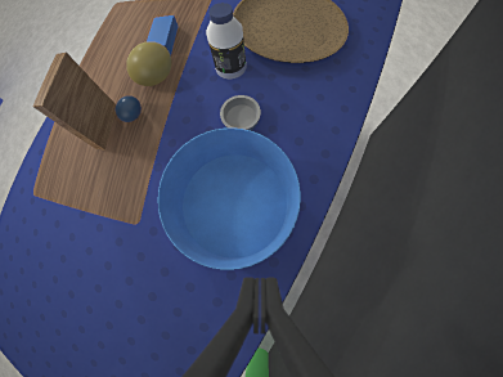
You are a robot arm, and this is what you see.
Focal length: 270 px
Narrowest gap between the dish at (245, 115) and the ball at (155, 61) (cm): 10.8 cm
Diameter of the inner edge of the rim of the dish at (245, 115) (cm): 4.9 cm
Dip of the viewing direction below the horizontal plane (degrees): 78 deg
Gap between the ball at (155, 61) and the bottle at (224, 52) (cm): 6.6 cm
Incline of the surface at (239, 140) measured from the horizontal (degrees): 83 deg
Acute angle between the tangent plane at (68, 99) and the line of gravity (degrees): 0 deg
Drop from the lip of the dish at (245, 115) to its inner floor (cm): 1.7 cm
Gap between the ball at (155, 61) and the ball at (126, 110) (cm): 2.2 cm
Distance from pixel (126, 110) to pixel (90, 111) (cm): 5.5 cm
